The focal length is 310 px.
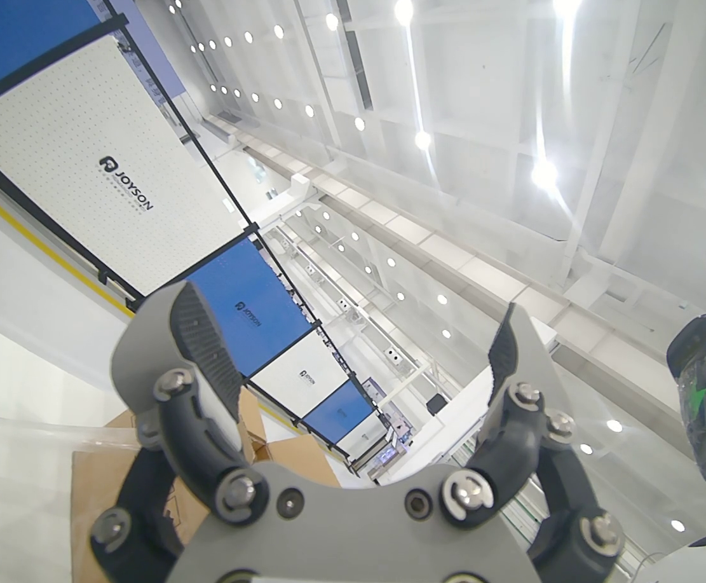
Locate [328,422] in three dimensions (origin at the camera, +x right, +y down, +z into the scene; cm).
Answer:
(-38.6, 207.0, 478.0)

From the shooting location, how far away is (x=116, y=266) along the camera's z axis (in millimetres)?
2143

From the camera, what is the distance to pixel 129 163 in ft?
6.184

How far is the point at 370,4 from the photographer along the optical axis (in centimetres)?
451.2

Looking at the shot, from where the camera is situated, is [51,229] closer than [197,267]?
Yes

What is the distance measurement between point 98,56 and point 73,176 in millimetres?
697

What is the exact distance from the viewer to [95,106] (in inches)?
64.86

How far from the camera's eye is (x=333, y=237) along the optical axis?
9.013 meters

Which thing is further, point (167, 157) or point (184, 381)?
point (167, 157)

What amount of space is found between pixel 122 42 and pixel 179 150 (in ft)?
2.071

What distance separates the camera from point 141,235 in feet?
6.996

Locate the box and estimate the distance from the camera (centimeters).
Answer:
(100, 494), 35.7 centimeters

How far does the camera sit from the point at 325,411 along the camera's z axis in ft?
15.143

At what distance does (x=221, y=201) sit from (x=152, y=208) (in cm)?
47.1

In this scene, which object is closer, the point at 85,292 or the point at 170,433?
the point at 170,433

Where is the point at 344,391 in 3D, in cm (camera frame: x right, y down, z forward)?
(-11.9, 153.3, 463.1)

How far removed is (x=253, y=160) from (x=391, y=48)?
5.551m

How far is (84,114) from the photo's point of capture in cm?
163.9
